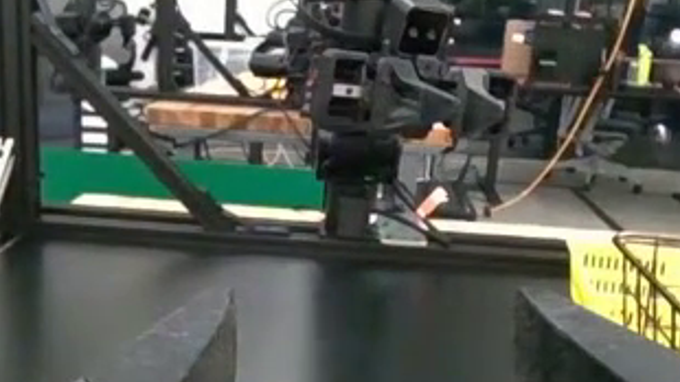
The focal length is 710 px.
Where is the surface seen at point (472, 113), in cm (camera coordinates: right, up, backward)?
(10.5, 6.2, -57.4)

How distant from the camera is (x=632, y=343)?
84 millimetres

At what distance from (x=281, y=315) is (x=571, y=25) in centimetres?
371.9

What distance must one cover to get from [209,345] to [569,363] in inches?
1.72

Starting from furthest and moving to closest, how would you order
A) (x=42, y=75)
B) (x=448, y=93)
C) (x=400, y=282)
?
(x=42, y=75), (x=400, y=282), (x=448, y=93)

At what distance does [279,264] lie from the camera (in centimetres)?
73.3

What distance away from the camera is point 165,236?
2.494 ft

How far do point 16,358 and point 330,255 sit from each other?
34.7 centimetres

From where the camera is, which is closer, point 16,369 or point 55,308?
point 16,369

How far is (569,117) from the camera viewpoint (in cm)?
448.7

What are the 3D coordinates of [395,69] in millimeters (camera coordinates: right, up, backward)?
(43, 95, -565)

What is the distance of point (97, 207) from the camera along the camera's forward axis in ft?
2.640

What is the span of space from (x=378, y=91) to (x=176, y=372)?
505 millimetres

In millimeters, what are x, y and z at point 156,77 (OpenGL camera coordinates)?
(-584, 358, -2266)

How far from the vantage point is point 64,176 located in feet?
3.745

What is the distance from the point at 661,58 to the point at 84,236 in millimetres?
4178

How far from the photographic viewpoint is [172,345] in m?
0.083

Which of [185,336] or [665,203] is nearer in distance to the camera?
[185,336]

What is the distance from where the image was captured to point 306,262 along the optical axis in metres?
0.746

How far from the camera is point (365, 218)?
762mm

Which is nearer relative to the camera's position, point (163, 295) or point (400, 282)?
point (163, 295)

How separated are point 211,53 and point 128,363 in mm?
2114

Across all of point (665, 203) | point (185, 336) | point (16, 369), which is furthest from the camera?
point (665, 203)
